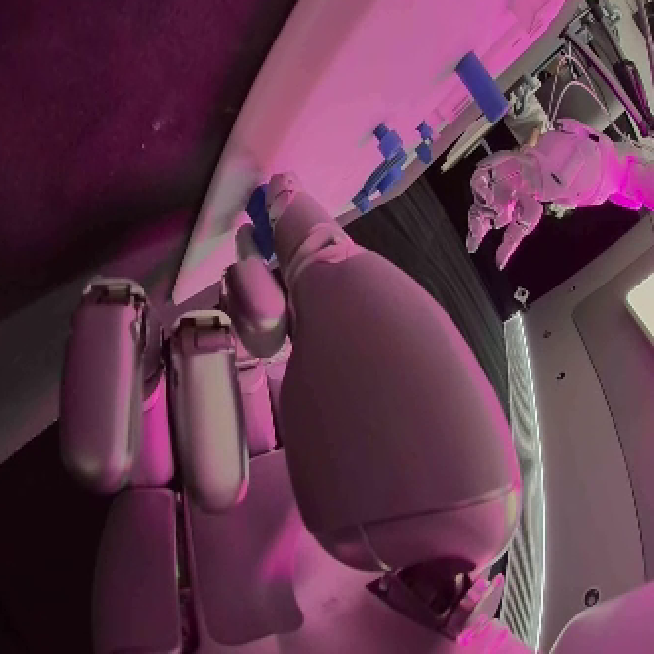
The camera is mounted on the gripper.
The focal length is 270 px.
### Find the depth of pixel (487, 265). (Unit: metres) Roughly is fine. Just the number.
2.70

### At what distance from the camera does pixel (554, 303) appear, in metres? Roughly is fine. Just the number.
2.32

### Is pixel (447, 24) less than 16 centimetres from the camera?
Yes

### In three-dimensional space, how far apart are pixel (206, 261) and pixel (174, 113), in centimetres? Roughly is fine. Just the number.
10

